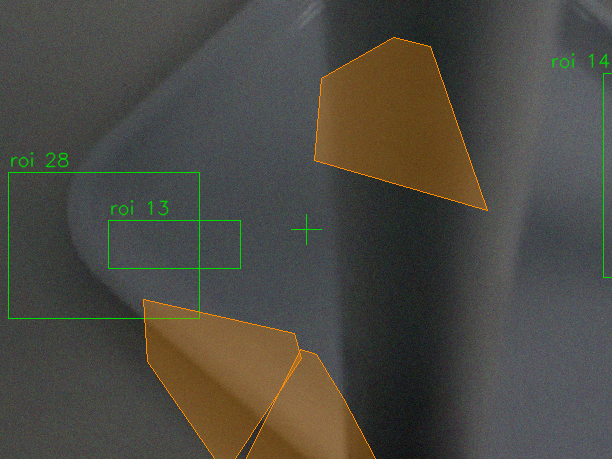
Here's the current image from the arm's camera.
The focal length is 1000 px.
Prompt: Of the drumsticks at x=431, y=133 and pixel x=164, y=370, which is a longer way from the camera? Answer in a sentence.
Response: Checking the drumsticks at x=431, y=133 against pixel x=164, y=370, the farther from the camera turns out to be pixel x=164, y=370.

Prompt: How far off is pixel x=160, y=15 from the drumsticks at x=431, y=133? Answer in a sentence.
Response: Between the drumsticks at x=431, y=133 and pixel x=160, y=15, the distance is 306 millimetres.

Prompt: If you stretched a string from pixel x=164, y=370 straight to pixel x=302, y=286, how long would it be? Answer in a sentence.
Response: The segment joining pixel x=164, y=370 and pixel x=302, y=286 has a length of 51 millimetres.

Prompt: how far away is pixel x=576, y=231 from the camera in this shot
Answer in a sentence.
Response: The depth of pixel x=576, y=231 is 347 millimetres.

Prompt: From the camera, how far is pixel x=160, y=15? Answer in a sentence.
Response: Measured from the camera, pixel x=160, y=15 is 357 millimetres away.

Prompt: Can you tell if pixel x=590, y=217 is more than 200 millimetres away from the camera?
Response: yes

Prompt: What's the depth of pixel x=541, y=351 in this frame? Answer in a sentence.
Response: Pixel x=541, y=351 sits 331 millimetres from the camera.

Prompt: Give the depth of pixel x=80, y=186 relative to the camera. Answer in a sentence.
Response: Along the camera's viewing axis, pixel x=80, y=186 is 329 millimetres out.

